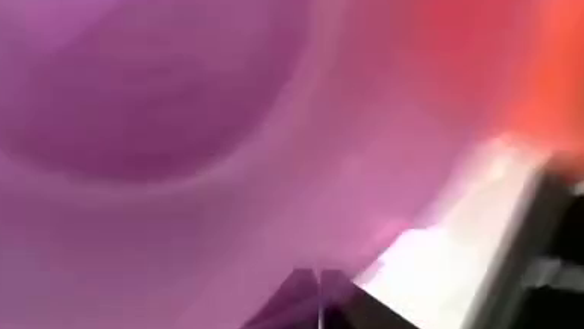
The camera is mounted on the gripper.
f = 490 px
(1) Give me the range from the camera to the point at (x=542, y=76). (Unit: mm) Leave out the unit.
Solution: 169
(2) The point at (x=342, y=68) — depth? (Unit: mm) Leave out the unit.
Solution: 135
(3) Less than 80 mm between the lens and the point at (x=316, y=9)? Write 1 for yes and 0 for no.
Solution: 0
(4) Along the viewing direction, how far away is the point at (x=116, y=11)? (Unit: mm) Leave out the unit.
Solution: 105
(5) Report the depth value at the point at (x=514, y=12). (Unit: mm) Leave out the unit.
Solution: 156
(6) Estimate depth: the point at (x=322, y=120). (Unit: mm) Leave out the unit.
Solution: 135
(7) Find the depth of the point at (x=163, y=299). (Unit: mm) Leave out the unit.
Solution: 115
